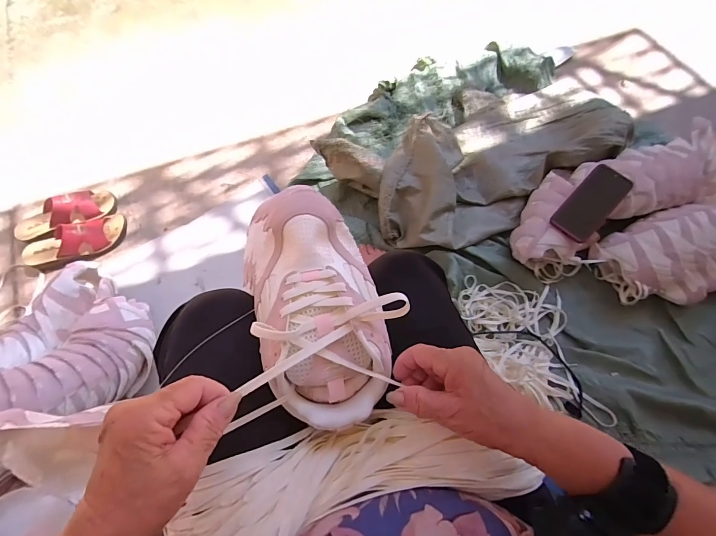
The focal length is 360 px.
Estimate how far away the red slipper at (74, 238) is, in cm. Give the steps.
Edges: (21, 255), (126, 228)
Actual span parallel to the image plane ~ 25.5 cm
Span in pixels = sqrt((126 - 21)**2 + (255 - 228)**2) = 108 px
Depth = focal length * actual span / span in pixels = 360 * 25.5 / 108 = 85.0 cm
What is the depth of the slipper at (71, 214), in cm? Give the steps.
Edges: (14, 230), (115, 196)
Actual span parallel to the image plane ~ 25.9 cm
Span in pixels = sqrt((115 - 14)**2 + (230 - 196)**2) = 107 px
Depth = focal length * actual span / span in pixels = 360 * 25.9 / 107 = 87.1 cm
